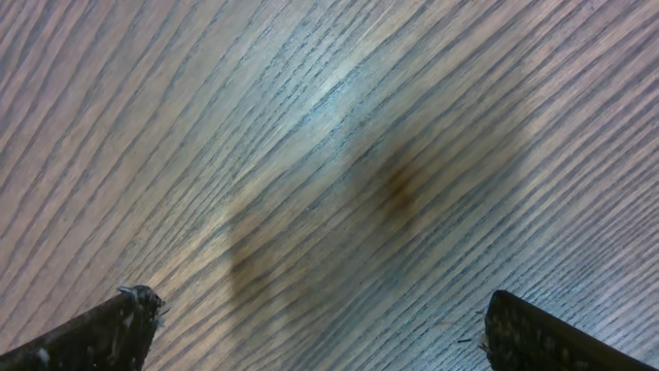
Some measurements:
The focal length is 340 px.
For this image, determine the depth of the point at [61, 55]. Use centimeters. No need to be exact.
~15cm

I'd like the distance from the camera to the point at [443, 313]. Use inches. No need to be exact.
~5in

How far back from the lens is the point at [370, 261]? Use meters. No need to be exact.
~0.14m

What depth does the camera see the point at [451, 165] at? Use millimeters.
~132mm

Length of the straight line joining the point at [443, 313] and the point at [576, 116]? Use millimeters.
~92mm

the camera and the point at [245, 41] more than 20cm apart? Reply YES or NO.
NO

